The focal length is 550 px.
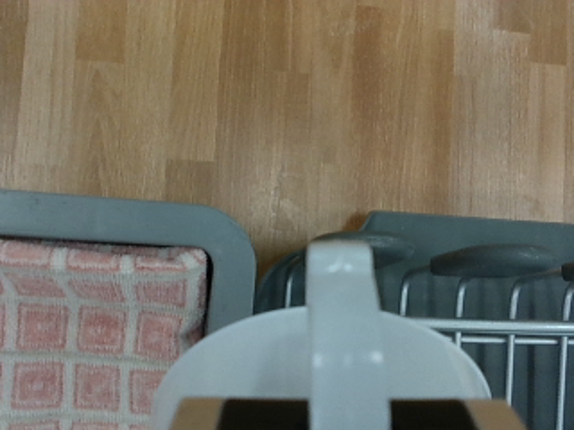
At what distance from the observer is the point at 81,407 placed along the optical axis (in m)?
0.211

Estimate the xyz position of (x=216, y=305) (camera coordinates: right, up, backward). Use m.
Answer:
(-0.029, -0.034, -0.201)

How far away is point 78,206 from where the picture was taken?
0.639 ft

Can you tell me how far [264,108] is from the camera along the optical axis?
1.078ft

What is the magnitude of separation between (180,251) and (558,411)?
22.5 cm

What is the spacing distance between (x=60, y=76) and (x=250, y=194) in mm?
125

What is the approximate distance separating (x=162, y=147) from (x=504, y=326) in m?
0.205

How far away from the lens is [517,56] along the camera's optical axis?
0.358m

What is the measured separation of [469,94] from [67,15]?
0.804ft

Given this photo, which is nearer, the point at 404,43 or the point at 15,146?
the point at 15,146

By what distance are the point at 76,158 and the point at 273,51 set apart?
13.0 centimetres

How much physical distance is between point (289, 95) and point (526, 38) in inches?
6.40

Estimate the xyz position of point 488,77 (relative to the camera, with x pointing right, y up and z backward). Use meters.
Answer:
(0.123, 0.087, -0.354)

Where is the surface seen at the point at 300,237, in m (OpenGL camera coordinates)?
(0.002, -0.014, -0.328)

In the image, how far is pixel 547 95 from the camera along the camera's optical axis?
360 mm

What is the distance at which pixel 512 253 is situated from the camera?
0.659ft

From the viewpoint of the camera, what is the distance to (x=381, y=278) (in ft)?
1.022

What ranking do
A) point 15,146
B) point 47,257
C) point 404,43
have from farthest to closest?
point 404,43 > point 15,146 > point 47,257

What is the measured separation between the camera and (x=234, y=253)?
203mm

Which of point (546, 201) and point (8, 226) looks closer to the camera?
point (8, 226)

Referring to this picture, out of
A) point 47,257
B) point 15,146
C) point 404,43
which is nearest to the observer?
point 47,257

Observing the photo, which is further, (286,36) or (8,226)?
(286,36)

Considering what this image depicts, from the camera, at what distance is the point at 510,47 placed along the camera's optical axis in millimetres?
358
